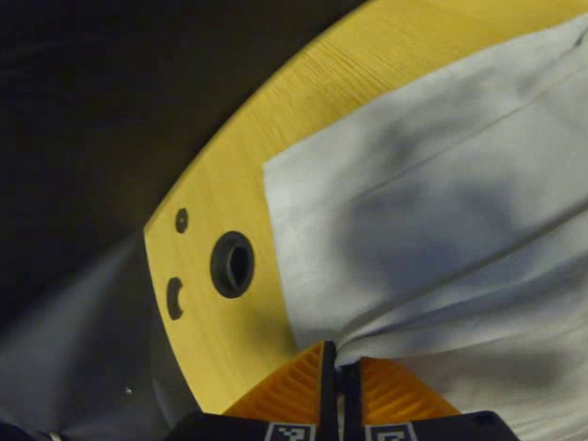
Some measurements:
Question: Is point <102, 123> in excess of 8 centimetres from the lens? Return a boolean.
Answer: True

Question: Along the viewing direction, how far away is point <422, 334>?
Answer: Approximately 4.7 inches

